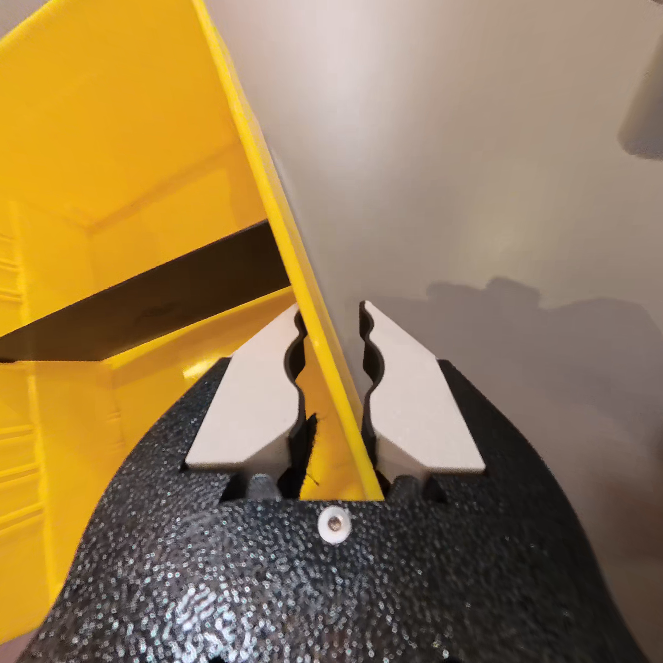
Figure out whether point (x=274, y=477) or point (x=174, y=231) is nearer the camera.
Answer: point (x=274, y=477)
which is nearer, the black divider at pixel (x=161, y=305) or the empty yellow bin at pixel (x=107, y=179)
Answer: black divider
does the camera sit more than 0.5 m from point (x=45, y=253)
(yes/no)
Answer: No
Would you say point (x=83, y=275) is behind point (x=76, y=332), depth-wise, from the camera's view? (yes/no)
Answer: Yes
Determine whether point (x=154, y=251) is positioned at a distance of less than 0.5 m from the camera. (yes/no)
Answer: Yes
